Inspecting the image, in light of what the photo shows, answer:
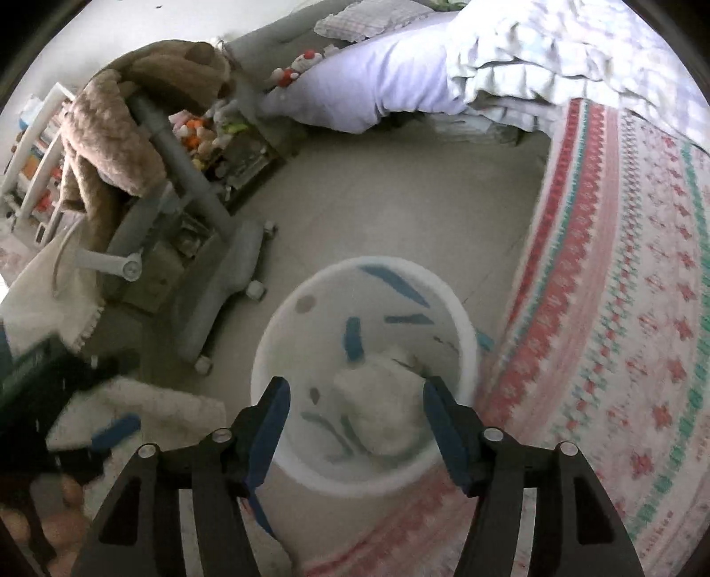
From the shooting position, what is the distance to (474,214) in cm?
61.9

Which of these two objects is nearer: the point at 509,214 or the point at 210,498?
the point at 210,498

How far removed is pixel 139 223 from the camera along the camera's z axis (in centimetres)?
53.7

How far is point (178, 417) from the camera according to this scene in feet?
1.479

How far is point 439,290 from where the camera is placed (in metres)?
0.185

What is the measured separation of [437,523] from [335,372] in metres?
0.164

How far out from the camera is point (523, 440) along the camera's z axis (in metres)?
0.108

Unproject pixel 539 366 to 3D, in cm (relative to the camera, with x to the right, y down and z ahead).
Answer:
(9.7, 3.0, 12.0)

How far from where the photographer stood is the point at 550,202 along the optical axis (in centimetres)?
15.7

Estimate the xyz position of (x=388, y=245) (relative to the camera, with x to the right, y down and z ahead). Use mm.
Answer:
(82, -174, 705)

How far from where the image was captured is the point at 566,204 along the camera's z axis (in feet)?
0.481

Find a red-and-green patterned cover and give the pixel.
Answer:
(621,310)

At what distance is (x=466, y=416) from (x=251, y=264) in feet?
2.862

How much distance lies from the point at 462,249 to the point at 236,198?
1.283 metres

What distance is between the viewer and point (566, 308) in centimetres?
12.4

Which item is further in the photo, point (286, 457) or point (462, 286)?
point (462, 286)

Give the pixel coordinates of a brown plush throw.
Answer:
(111, 128)

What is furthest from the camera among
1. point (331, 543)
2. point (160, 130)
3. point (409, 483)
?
point (160, 130)

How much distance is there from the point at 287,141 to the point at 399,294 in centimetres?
148.6
